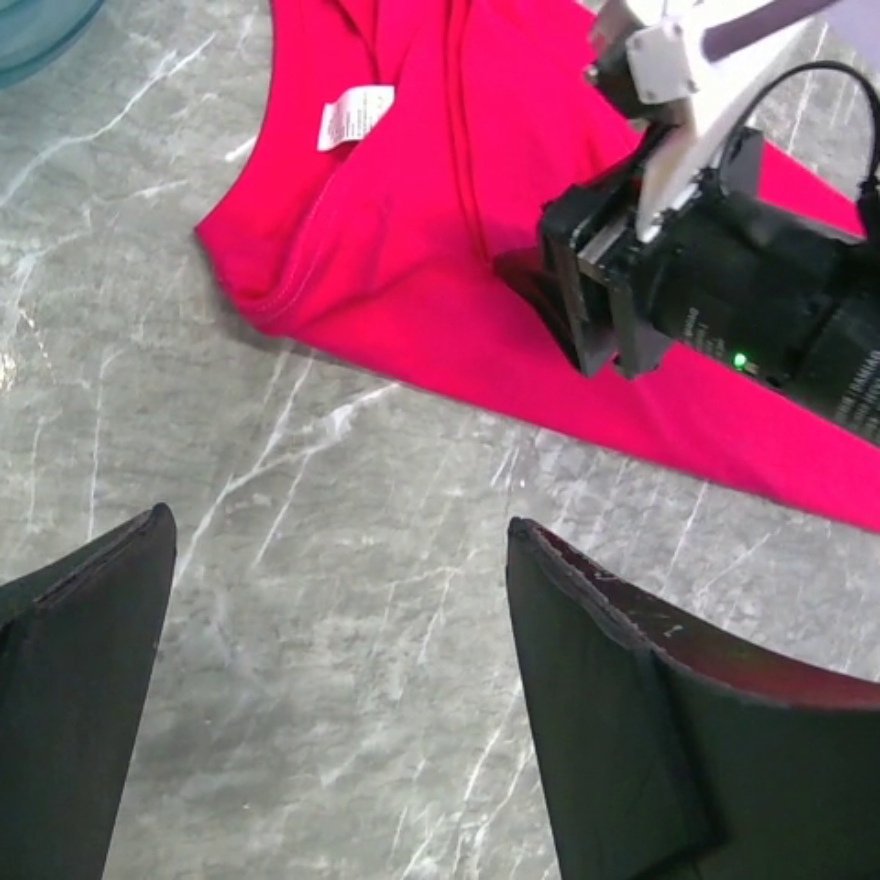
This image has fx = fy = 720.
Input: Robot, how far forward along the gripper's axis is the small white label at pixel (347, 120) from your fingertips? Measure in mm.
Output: 245
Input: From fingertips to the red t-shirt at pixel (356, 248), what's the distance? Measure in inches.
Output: 8
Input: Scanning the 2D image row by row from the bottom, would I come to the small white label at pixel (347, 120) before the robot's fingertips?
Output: no
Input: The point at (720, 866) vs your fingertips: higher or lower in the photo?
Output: lower
